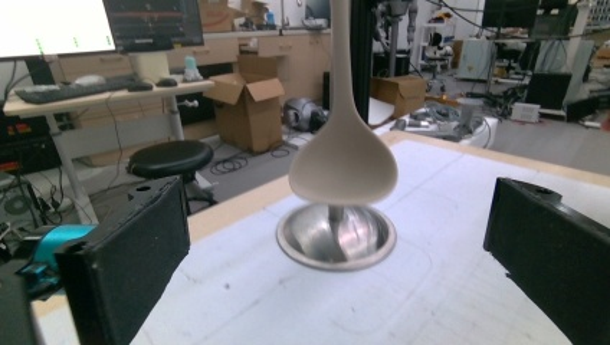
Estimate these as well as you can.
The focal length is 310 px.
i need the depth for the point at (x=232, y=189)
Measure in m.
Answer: Around 1.85m.
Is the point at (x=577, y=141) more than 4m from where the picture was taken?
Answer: No.
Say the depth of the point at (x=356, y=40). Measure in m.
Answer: Around 1.45m.
